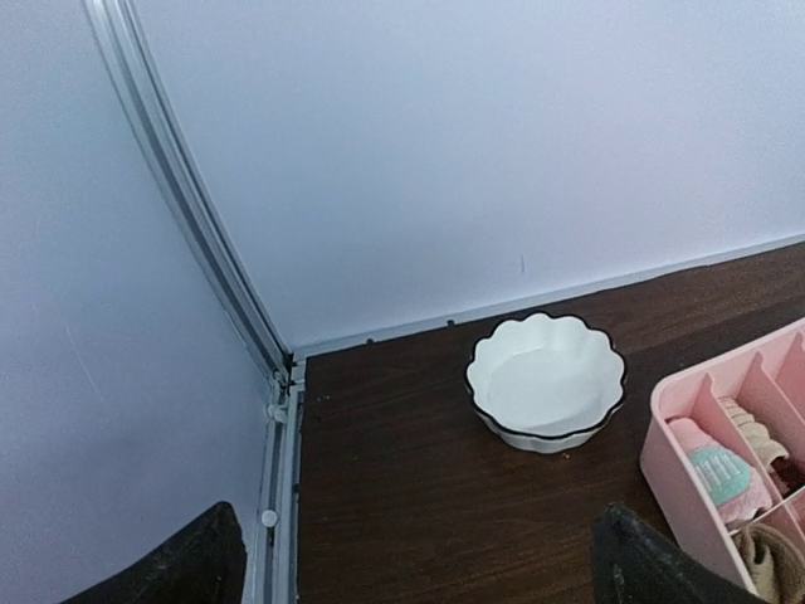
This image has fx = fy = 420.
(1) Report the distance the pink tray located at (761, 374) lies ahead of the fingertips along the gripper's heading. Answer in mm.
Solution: roughly 158 millimetres
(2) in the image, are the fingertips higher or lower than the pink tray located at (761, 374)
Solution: lower
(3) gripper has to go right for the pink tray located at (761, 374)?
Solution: yes
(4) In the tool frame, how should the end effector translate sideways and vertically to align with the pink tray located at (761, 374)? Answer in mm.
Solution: right: 280 millimetres, down: 65 millimetres
